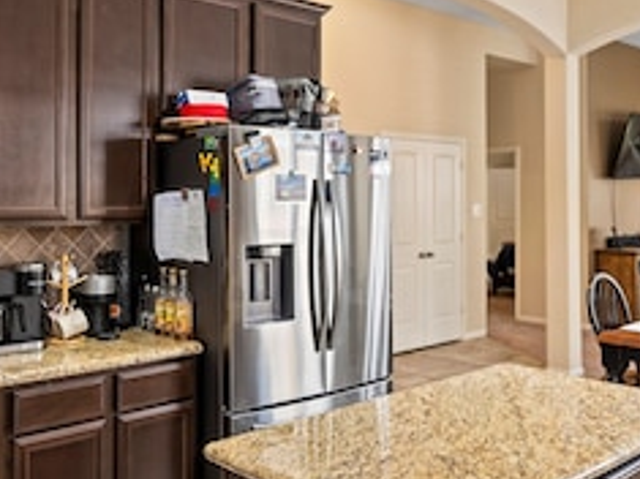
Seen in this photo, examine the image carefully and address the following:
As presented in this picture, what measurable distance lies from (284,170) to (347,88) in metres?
3.63

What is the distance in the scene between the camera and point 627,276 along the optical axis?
8685 millimetres

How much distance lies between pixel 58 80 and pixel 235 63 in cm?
89

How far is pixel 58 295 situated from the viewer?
3.25 metres

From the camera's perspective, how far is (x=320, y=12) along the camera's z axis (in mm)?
4033

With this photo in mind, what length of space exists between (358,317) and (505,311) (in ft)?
22.5

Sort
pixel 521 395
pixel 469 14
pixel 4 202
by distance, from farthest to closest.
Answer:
pixel 469 14 → pixel 4 202 → pixel 521 395

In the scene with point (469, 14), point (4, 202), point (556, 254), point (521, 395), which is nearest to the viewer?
point (521, 395)

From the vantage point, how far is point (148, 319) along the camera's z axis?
340 cm

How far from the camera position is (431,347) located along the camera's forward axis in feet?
25.4

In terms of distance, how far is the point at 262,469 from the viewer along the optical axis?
1.73 m

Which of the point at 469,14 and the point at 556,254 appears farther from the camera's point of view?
the point at 469,14

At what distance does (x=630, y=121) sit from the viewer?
9.23m

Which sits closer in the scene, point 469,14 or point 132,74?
point 132,74

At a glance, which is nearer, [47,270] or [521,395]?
[521,395]

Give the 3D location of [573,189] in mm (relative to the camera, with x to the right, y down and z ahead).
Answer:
(1993, -416, 6378)

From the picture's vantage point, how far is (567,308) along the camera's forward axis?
6386 mm

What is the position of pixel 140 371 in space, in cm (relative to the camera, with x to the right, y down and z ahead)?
(-66, 47, 299)

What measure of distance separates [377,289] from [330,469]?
190 cm

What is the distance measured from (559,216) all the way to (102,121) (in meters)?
4.23

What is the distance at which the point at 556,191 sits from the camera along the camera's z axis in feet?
21.0

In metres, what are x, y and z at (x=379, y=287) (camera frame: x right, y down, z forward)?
(0.26, 0.20, 3.61)

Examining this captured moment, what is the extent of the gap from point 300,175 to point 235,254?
1.44ft
